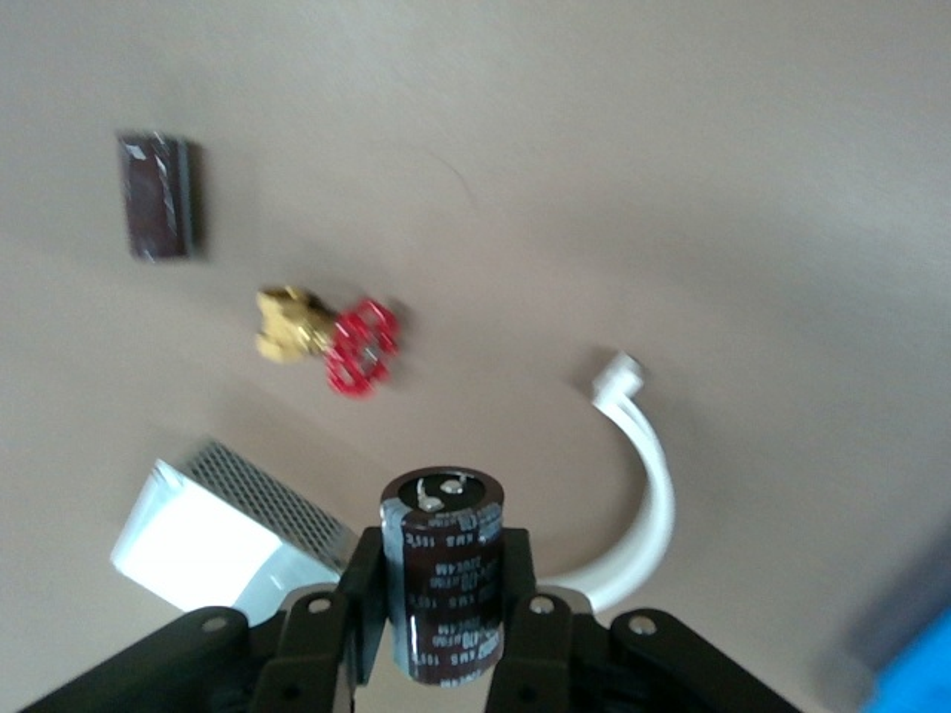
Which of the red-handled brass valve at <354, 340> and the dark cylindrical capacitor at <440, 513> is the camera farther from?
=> That would be the red-handled brass valve.
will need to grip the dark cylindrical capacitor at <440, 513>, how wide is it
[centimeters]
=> Looks like 2.6 cm.
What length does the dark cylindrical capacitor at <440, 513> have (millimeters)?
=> Estimated 51 mm.
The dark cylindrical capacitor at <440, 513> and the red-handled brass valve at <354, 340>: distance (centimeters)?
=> ~16.7 cm
